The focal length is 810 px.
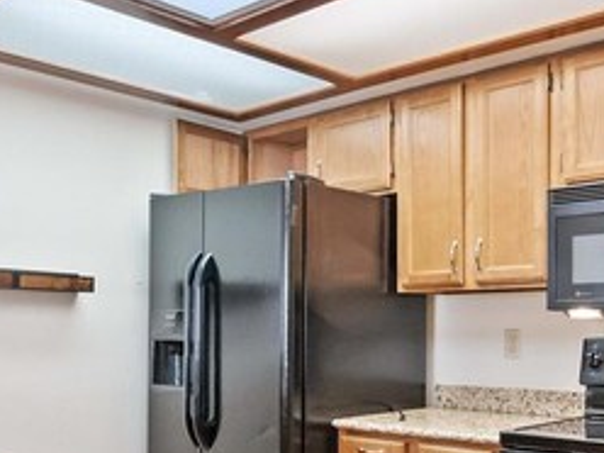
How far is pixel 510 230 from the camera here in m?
2.81

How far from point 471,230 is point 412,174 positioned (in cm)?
35

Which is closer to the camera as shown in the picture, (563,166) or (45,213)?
(563,166)

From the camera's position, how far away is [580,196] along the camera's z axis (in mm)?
2605

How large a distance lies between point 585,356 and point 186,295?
1520mm

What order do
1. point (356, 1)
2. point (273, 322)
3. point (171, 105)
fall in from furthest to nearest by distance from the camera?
1. point (171, 105)
2. point (273, 322)
3. point (356, 1)

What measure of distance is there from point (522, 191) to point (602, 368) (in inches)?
26.8

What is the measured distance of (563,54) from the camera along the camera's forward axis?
8.99 ft

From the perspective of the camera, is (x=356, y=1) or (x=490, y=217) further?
(x=490, y=217)

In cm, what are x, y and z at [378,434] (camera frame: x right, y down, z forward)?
(27, 72, 272)

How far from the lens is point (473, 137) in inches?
116

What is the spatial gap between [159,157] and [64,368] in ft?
3.35

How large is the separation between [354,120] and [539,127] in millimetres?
862

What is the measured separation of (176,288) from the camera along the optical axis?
10.9 feet

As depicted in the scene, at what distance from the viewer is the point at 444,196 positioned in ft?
9.88

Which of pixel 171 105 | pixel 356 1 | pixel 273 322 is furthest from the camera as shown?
pixel 171 105

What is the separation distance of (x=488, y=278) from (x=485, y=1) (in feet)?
3.11

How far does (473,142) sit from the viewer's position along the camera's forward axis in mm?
2951

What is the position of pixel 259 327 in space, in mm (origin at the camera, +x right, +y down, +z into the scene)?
(-149, 369, 2903)

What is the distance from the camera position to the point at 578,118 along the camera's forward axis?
105 inches

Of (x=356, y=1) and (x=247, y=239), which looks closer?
(x=356, y=1)

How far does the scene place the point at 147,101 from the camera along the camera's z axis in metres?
3.48

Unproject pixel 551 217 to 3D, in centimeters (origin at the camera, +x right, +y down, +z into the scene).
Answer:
(83, -3, 265)
